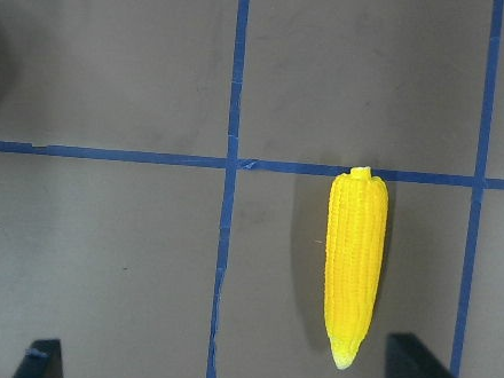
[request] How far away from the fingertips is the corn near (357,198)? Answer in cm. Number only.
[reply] 32.9
